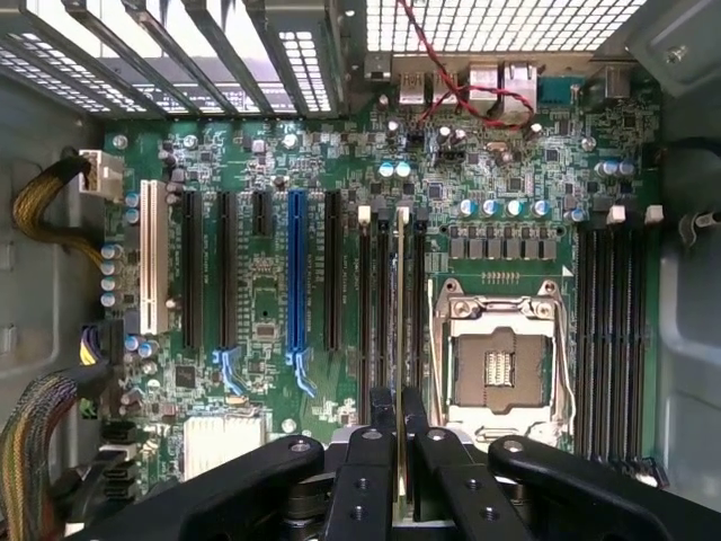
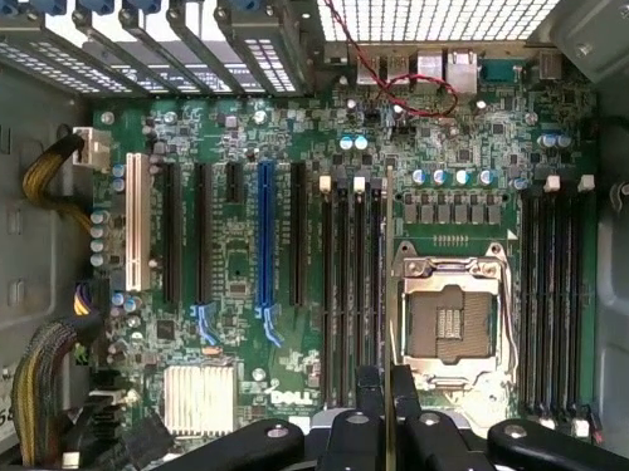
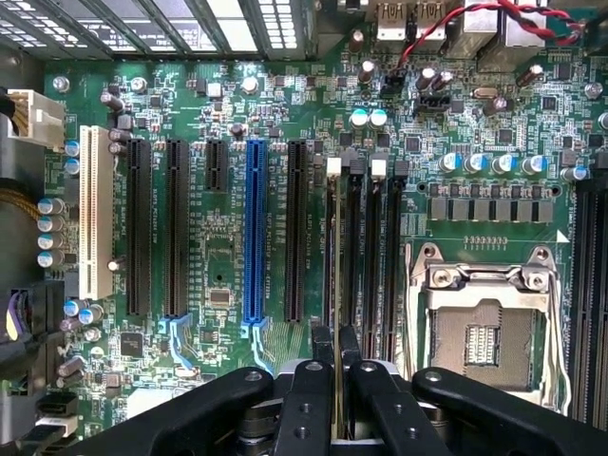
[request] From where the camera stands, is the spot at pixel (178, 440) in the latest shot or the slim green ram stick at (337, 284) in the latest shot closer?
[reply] the spot at pixel (178, 440) in the latest shot
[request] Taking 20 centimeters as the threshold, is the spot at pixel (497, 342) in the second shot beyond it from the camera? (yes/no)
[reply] yes
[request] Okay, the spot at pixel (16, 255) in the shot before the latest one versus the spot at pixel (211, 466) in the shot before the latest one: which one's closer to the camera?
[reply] the spot at pixel (211, 466) in the shot before the latest one
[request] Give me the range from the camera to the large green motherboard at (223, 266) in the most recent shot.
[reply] 19.5 centimeters
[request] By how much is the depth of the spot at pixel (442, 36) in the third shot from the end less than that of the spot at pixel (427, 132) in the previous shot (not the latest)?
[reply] 10.7 centimeters
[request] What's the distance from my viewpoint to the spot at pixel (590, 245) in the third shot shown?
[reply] 18.3 centimeters
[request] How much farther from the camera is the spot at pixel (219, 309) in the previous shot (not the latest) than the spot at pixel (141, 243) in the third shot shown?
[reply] 13.3 centimeters
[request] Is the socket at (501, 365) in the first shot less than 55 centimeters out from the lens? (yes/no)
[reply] yes
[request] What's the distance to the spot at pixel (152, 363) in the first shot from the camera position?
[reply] 25.8 centimeters
